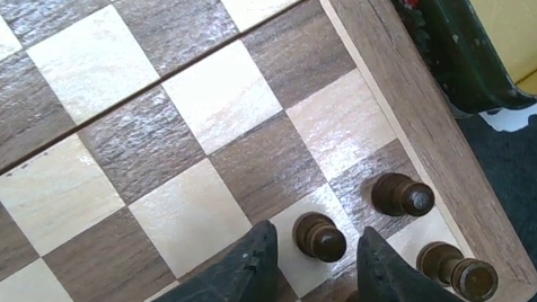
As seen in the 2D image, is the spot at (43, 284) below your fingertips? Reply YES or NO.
YES

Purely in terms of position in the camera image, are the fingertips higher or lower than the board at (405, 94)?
lower

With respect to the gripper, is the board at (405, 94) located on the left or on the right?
right

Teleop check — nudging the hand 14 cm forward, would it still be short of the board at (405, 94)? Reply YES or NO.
NO

